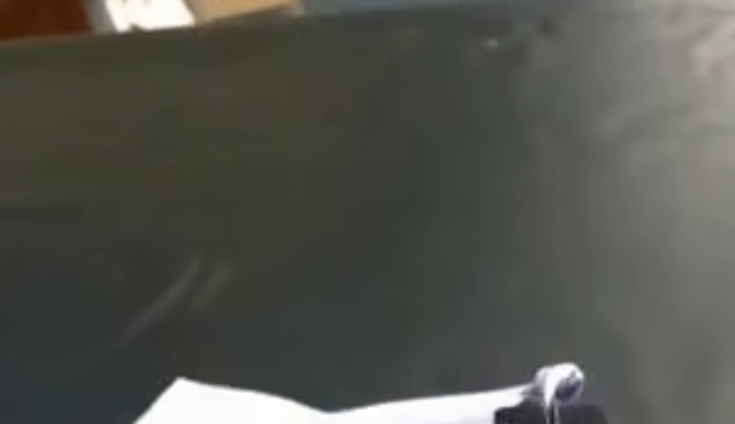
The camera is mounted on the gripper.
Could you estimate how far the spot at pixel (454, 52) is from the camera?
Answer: 49.2 cm
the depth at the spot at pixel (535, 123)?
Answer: 40.2 cm
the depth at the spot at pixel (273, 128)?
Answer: 45.3 cm
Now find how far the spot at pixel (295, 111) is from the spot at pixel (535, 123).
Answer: 13.9 cm
